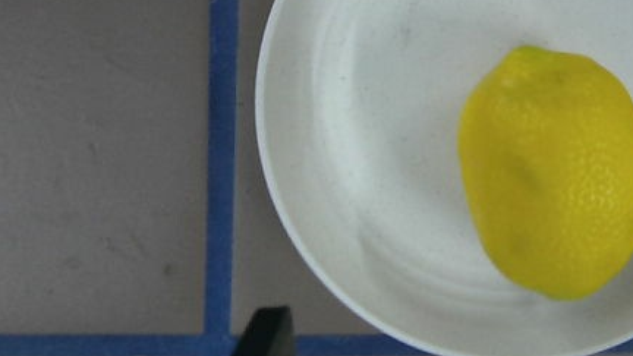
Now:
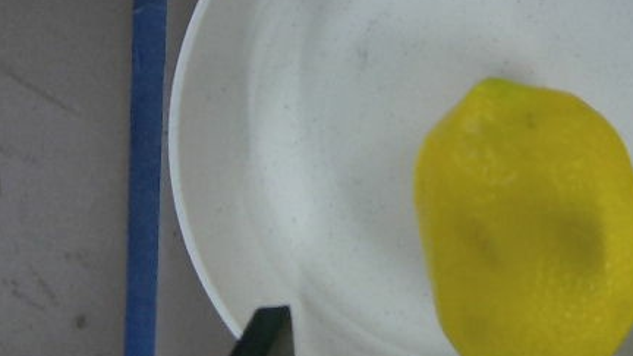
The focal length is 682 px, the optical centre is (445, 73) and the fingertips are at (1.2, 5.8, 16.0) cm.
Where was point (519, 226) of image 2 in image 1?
[555, 159]
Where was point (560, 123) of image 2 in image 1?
[583, 78]
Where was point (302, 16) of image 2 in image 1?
[355, 1]
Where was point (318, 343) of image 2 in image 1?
[375, 276]
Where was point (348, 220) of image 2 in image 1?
[395, 172]
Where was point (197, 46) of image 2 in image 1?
[277, 29]
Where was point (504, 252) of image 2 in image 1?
[543, 181]
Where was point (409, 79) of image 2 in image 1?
[445, 52]
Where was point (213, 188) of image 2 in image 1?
[287, 148]
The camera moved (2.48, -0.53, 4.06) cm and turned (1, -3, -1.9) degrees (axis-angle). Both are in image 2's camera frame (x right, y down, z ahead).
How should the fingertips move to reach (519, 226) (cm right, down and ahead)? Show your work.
Match in image 1: (555, 159)
Lens distortion: small
With the camera's turn undone = (555, 159) rotated by (-1, 3, 1.9) degrees = (589, 176)
Shift in x = 589 − 519 = 70 px
Pixels from centre = 589 − 445 = 144 px
Depth = (focal length × move right − pixels from centre × move ahead) / shift = (682 × 2.48 − 144 × 4.06) / 70 = (1691.36 − 584.64) / 70 = 1106.72 / 70 = 15.8 cm
Right of the camera = (x − centre x) × depth / focal length = (519 − 445) × 15.8 / 682 = 1.7 cm
Down from the camera = (y − centre y) × depth / focal length = (226 − 73) × 15.8 / 682 = 3.5 cm
From the fingertips = (right, down, depth) − fingertips = (1.7, 3.5, 15.8) − (1.2, 5.8, 16.0) = (0.5, -2.3, -0.2) cm
Between the fingers? no
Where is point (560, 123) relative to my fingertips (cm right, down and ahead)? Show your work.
Match in image 1: (583, 78)
Lens distortion: small
With the camera's turn undone = (583, 78) rotated by (-1, 3, 1.9) degrees = (620, 95)
Shift in x = 620 − 560 = 60 px
Pixels from centre = 620 − 445 = 175 px
Depth = (focal length × move right − pixels from centre × move ahead) / shift = (682 × 2.48 − 175 × 4.06) / 60 = (1691.36 − 710.5) / 60 = 980.86 / 60 = 16.3 cm
Right of the camera = (x − centre x) × depth / focal length = (560 − 445) × 16.3 / 682 = 2.7 cm
Down from the camera = (y − centre y) × depth / focal length = (123 − 73) × 16.3 / 682 = 1.2 cm
From the fingertips = (right, down, depth) − fingertips = (2.7, 1.2, 16.3) − (1.2, 5.8, 16.0) = (1.5, -4.6, 0.3) cm
Between the fingers? no
